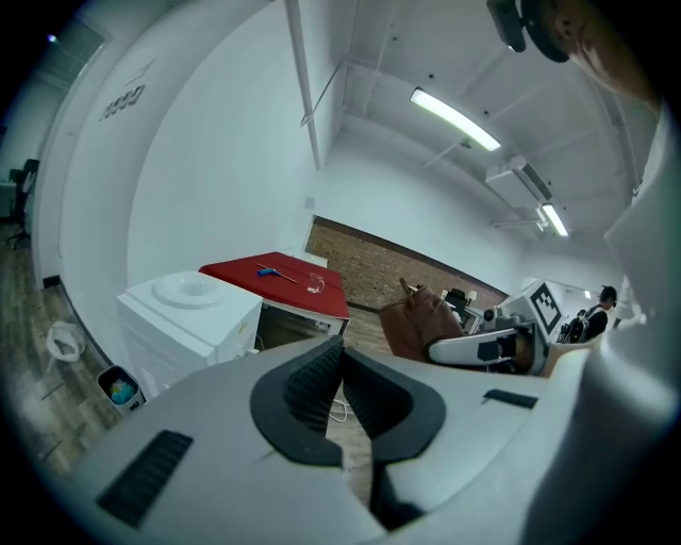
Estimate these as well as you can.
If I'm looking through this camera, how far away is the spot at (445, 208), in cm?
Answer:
264.9
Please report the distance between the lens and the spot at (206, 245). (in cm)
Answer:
65.9
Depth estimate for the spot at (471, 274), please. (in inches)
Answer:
114.8
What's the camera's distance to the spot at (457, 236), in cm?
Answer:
275.5
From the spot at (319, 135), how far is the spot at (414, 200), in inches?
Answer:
74.7
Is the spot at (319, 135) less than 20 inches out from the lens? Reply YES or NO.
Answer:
NO
